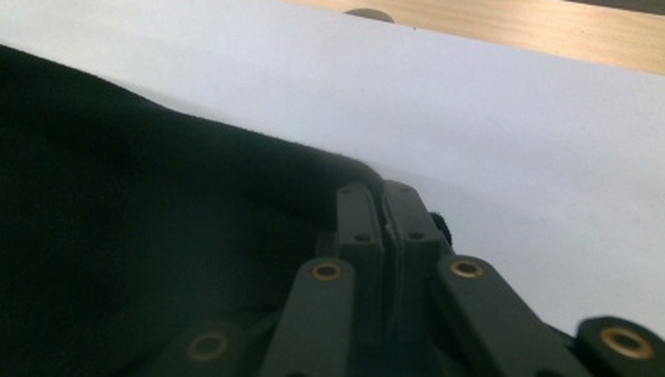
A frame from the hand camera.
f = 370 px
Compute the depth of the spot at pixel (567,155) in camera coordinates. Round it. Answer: ~18 cm.
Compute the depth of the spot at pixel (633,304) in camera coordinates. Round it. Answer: ~14 cm.
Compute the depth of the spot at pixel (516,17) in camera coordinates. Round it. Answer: ~27 cm.
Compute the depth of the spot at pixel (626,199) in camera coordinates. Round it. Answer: ~16 cm.
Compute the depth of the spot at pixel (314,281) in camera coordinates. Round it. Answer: ~7 cm.
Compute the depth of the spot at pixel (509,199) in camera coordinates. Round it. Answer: ~17 cm.
